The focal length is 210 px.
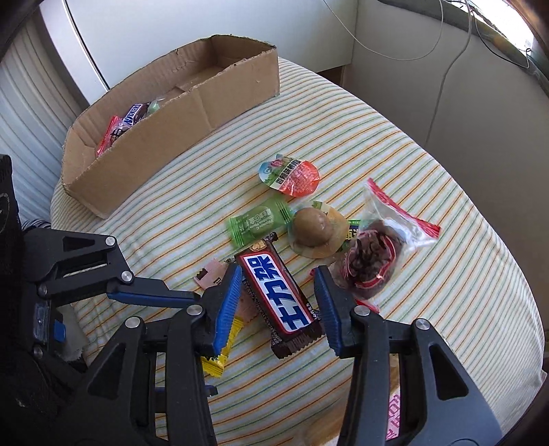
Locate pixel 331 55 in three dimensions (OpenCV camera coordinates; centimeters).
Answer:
(15.4, -43.9, 43.5)

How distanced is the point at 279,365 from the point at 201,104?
21.2 cm

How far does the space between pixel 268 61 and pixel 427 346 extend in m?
0.243

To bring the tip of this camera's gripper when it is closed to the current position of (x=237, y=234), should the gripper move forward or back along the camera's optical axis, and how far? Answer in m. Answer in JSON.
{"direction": "forward", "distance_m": 0.019}

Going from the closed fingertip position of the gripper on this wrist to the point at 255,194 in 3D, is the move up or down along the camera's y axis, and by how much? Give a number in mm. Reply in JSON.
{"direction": "up", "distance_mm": 54}

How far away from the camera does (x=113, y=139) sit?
16.1cm

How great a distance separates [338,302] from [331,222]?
0.061m

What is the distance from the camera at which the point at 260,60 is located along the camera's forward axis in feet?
0.534

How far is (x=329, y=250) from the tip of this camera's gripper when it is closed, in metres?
0.038

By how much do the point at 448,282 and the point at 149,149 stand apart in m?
0.272

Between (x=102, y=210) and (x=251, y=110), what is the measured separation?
18.6 centimetres

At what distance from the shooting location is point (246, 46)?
200mm

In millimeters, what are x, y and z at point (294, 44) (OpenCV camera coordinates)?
(45, -394, 362)

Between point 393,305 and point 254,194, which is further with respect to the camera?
point 254,194

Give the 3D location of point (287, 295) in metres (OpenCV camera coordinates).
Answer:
(0.007, 0.044, 0.113)

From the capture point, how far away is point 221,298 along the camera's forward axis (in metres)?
0.085

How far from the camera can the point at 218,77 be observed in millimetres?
149

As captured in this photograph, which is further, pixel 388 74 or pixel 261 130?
pixel 388 74

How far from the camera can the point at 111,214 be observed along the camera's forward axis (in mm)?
166

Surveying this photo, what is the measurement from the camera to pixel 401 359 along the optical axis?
60mm

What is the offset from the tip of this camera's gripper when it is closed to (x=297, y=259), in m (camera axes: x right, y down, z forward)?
(0.014, -0.008, 0.011)

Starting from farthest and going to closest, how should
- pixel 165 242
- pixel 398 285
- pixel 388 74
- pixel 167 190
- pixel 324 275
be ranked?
pixel 388 74, pixel 167 190, pixel 165 242, pixel 398 285, pixel 324 275

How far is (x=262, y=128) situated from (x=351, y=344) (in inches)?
7.54

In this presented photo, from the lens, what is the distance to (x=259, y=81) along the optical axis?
18.5cm

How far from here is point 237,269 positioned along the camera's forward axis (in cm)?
11.1

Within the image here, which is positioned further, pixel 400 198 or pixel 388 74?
pixel 388 74

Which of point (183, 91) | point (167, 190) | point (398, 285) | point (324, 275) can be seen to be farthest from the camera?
point (183, 91)
